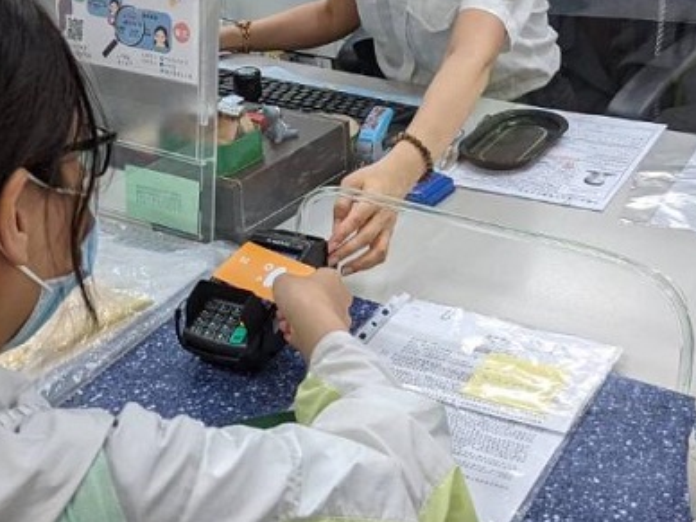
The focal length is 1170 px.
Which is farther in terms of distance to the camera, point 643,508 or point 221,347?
point 221,347

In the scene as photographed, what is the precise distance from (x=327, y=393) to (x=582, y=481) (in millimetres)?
216

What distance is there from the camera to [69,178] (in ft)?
2.62

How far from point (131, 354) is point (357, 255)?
11.2 inches

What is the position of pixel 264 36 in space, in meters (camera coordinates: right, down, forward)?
(-0.16, -0.43, 2.20)

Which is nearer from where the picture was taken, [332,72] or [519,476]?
[519,476]

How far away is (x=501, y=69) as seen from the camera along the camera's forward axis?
1985 millimetres

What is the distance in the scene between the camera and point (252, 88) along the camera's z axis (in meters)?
1.57

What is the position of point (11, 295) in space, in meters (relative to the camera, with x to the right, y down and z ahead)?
(-0.24, 0.02, 0.83)

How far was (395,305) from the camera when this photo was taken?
123cm

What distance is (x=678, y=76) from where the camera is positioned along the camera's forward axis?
213cm

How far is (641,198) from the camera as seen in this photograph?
1514 millimetres

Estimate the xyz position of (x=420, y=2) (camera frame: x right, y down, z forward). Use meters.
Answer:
(0.13, -0.47, 2.10)

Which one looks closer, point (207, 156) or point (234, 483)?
point (234, 483)

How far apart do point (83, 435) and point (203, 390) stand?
0.37 meters

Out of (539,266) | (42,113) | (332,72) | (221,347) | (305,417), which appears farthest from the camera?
(332,72)

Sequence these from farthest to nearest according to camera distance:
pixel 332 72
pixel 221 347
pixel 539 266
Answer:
pixel 332 72 > pixel 539 266 > pixel 221 347

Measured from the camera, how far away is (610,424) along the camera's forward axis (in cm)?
103

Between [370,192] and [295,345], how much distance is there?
1.07 ft

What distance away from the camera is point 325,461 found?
0.78 metres

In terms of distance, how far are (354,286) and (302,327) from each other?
0.26 metres

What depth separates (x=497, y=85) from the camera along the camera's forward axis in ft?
6.48

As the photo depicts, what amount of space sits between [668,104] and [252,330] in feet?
4.03
